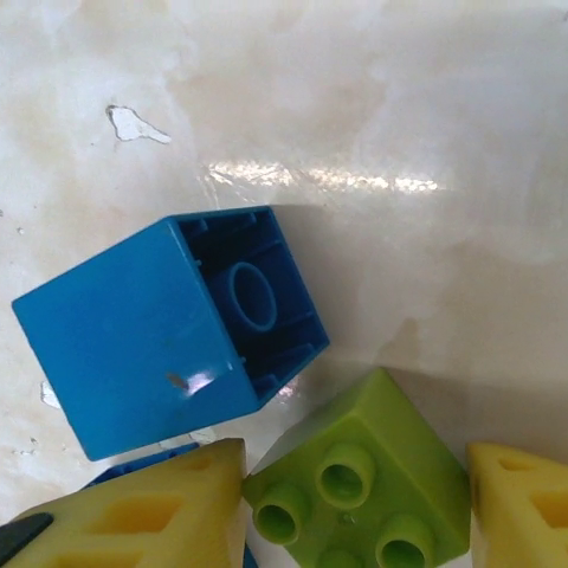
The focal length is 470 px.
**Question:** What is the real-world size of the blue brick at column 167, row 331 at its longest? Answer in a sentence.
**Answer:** I'd guess 4.8 cm.

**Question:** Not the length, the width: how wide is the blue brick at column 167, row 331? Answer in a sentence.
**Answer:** I'd say 3.1 cm.

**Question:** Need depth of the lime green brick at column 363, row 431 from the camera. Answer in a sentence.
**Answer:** It's about 7.9 cm away.

